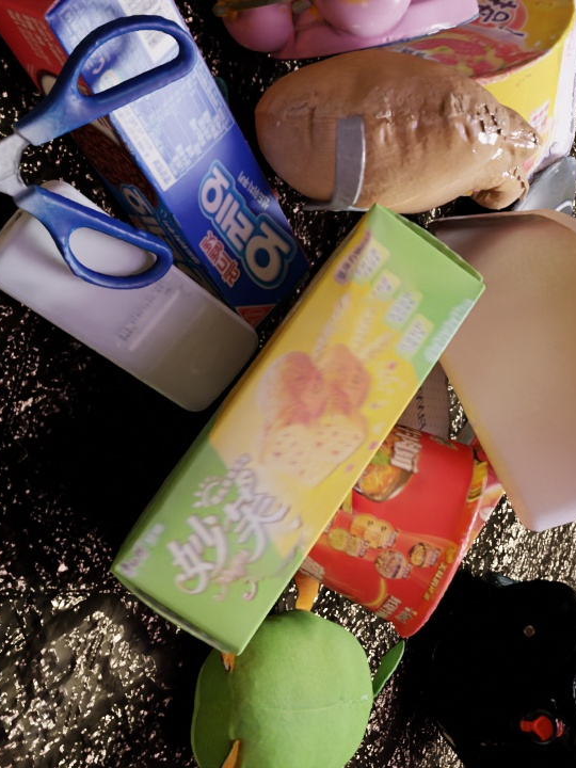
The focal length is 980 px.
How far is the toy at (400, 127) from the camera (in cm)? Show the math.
Edges: (255, 114), (540, 149)
Physical size ≈ 16.1 cm
Size in the image = √((540 - 255)² + (149 - 114)²) = 287 px
Distance from the camera = focal length · physical size / size in the image = 980 · 16.1 / 287 = 55.0 cm
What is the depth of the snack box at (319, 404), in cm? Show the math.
Edges: (428, 233), (166, 620)
Physical size ≈ 24.2 cm
Size in the image = √((428 - 166)² + (620 - 233)²) = 467 px
Distance from the camera = focal length · physical size / size in the image = 980 · 24.2 / 467 = 50.8 cm
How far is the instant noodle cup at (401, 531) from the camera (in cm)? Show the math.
Edges: (476, 443), (368, 610)
Physical size ≈ 13.2 cm
Size in the image = √((476 - 368)² + (610 - 443)²) = 199 px
Distance from the camera = focal length · physical size / size in the image = 980 · 13.2 / 199 = 65.0 cm
